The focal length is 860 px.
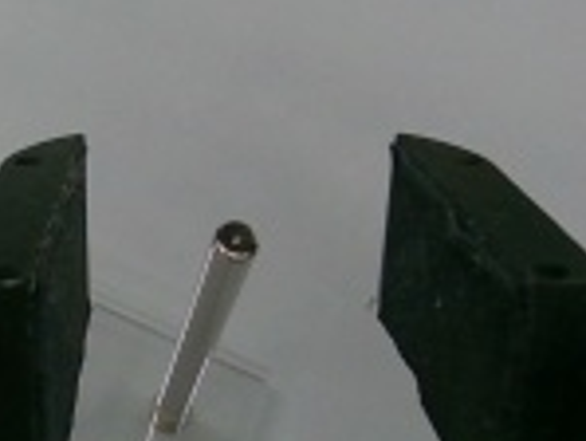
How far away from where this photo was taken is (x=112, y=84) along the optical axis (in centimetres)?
20.1

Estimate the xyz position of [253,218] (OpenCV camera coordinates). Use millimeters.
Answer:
(-9, -1, 191)

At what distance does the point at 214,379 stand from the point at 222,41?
3.52 inches

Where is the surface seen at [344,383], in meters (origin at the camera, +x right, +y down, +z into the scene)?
(0.009, 0.032, 0.177)

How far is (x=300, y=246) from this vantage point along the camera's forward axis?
0.626 feet

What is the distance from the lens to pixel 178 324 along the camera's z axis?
17.5 centimetres

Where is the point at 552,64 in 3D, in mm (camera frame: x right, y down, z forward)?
(68, -42, 238)

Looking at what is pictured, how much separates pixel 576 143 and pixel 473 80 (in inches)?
1.15

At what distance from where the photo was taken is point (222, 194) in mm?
193

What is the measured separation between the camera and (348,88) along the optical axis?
0.714 feet

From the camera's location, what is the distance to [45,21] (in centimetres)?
20.6

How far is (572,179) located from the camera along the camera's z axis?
0.218 meters

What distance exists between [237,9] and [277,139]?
0.042 meters

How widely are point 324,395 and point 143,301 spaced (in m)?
0.041

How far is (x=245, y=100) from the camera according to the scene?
8.20 inches

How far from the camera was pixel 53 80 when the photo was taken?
19.8cm
